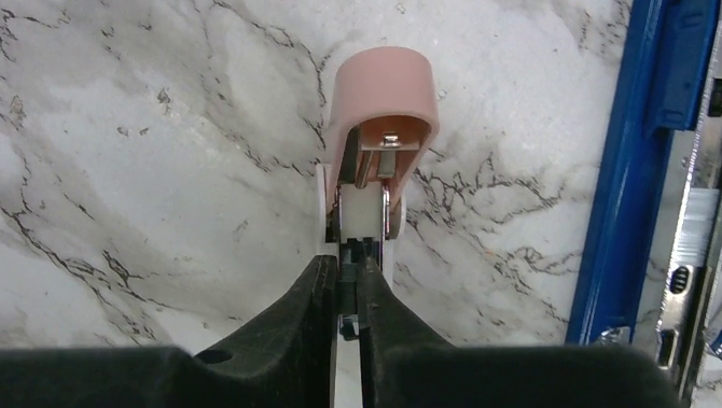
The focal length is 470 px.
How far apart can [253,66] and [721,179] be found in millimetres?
151

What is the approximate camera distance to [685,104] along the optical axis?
131 millimetres

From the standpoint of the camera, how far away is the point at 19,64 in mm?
164

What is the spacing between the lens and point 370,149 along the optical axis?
0.409 ft

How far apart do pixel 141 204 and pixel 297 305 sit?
0.104 meters

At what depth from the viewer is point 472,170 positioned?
16.6cm

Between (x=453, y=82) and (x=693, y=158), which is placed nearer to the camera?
(x=693, y=158)

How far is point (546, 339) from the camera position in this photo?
0.181 meters

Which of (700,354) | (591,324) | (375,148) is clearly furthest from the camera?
(591,324)

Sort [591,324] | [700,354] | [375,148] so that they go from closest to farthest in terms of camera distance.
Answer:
[375,148], [700,354], [591,324]

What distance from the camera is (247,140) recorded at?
0.547 feet

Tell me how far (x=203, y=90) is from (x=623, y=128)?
0.469 ft

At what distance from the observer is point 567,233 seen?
16.9cm

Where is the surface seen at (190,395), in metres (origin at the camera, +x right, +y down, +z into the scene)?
(-0.014, 0.016, 0.038)

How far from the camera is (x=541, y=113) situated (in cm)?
16.0

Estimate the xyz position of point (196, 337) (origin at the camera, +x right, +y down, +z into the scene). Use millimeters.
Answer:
(-66, 54, 187)

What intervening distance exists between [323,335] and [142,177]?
10.6cm

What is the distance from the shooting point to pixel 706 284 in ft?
0.470

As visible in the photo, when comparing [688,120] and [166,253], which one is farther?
[166,253]

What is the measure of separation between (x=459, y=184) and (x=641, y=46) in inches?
2.81

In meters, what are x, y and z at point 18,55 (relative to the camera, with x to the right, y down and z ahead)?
(-0.120, -0.052, 0.163)

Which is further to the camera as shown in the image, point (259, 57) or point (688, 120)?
point (259, 57)

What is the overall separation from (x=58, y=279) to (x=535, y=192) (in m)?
0.186
